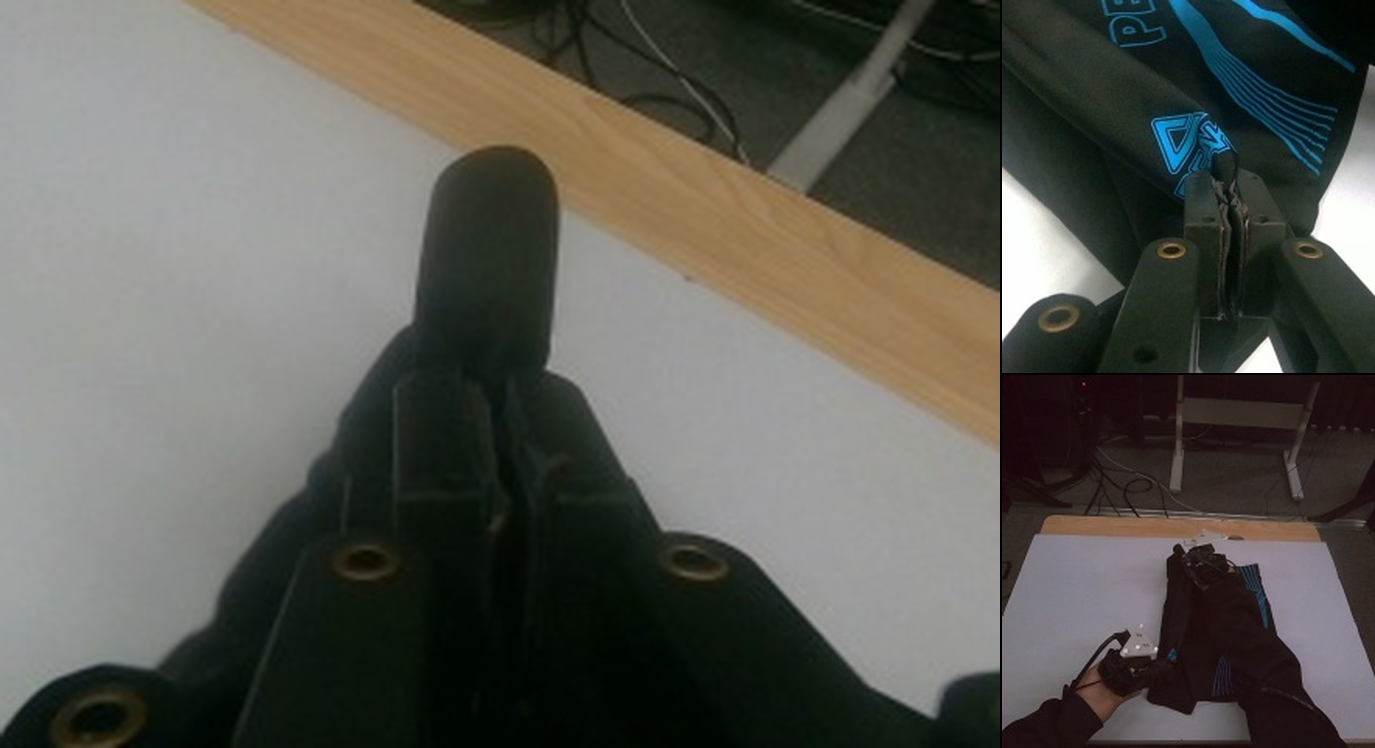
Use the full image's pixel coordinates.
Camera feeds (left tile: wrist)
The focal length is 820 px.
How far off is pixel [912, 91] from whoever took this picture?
approximately 1.57 metres
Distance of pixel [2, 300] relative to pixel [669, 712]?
approximately 0.22 metres
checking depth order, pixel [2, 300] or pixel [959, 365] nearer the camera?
pixel [2, 300]
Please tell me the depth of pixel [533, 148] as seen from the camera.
approximately 0.33 metres
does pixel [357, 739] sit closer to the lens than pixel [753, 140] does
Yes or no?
yes
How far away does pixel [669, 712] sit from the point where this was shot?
approximately 0.06 metres
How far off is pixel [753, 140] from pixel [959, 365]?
approximately 1.21 metres
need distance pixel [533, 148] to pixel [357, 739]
approximately 0.30 metres
